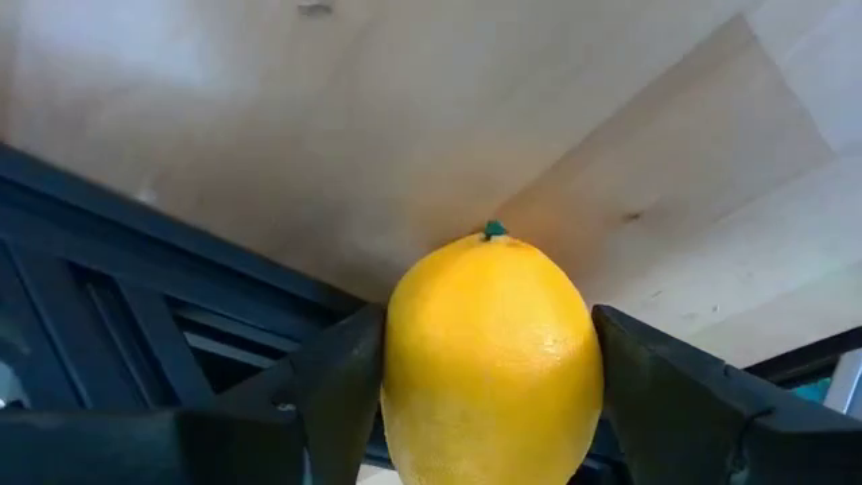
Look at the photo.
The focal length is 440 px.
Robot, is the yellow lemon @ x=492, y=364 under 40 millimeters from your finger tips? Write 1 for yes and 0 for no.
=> 1
